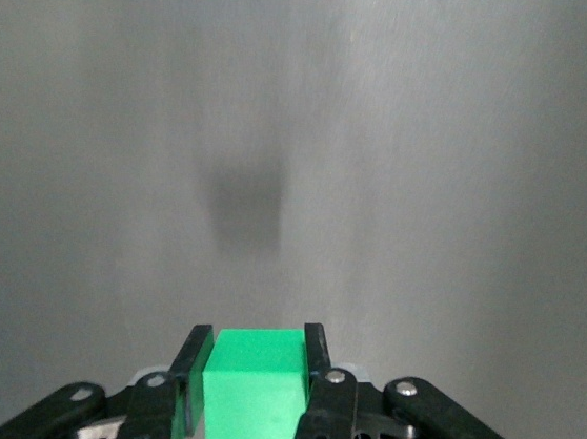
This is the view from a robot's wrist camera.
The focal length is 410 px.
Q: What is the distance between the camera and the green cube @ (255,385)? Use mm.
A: The green cube @ (255,385) lies at roughly 133 millimeters from the camera.
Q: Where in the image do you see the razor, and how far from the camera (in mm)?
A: I don't see any razor in this image.
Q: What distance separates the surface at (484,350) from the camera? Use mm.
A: The surface at (484,350) appears at a camera distance of 257 millimeters.
